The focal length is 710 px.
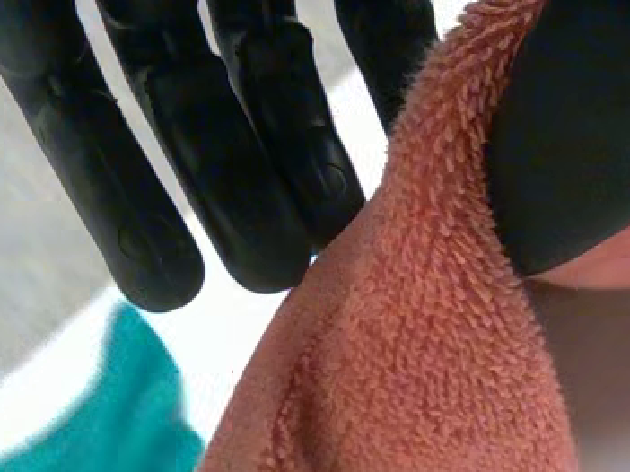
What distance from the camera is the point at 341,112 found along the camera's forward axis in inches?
28.37

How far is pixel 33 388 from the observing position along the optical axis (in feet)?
2.125

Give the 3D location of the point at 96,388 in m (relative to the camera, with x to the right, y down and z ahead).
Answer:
(-0.140, 0.098, 0.453)

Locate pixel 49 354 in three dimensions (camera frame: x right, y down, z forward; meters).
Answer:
(-0.259, 0.117, 0.694)

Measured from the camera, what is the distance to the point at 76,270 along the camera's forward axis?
2.368ft

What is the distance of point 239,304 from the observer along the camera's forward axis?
20.40 inches

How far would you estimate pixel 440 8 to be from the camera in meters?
0.805

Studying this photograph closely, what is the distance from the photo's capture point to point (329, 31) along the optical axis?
2.581 feet

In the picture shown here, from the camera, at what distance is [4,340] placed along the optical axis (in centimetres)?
70.5

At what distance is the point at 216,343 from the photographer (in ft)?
1.611

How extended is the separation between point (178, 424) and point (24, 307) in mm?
364

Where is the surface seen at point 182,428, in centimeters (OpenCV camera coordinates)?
(-7.7, 11.2, 40.7)

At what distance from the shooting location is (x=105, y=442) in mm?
407
